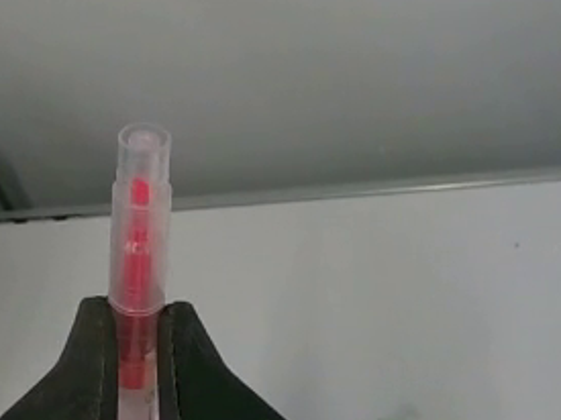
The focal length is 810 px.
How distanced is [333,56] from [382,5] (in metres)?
0.05

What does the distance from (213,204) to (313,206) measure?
0.273 ft

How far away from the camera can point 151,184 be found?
0.12m

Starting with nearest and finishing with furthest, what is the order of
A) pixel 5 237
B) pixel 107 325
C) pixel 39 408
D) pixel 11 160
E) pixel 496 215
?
pixel 39 408 < pixel 107 325 < pixel 496 215 < pixel 5 237 < pixel 11 160

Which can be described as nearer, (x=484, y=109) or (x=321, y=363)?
(x=321, y=363)

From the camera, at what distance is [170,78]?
52.9 centimetres

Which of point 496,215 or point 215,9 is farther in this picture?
point 215,9

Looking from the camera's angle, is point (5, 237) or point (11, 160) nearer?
point (5, 237)

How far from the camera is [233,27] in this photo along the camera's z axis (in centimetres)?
49.9

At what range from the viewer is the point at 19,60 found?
524mm

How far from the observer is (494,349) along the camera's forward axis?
1.258 feet

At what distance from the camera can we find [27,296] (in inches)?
17.68

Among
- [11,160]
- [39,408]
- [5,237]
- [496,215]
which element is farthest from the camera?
[11,160]

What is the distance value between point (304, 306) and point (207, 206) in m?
0.12

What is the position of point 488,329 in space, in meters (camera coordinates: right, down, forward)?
(0.095, 0.055, 0.392)

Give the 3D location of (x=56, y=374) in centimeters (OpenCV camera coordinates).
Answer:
(-3.0, 2.2, 10.3)

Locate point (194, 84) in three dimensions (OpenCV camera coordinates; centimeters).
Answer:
(-5.8, -8.3, 53.2)

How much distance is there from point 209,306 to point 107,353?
312mm

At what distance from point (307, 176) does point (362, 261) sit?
0.540ft

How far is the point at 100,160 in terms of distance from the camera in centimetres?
58.7

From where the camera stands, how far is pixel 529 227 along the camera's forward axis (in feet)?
1.40

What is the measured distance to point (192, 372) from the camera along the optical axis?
10.6 centimetres

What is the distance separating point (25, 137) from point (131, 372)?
47.9cm
